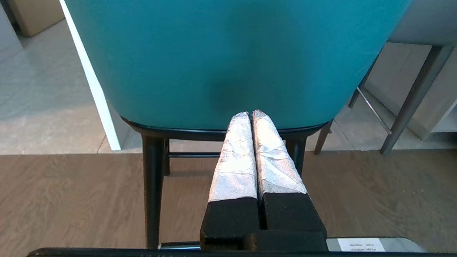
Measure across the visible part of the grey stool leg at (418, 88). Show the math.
Actual size ≈ 51.7 cm
Edge pixels: (381, 153), (443, 46)
Size in pixels = √((443 - 381)² + (153 - 46)²) = 124 px
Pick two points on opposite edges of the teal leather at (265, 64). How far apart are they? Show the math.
Actual size ≈ 33.6 cm
Edge pixels: (91, 64), (370, 64)
Size in pixels = 370 - 91 = 279 px
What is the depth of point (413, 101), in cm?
95.7
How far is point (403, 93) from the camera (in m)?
1.290
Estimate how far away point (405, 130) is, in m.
1.309
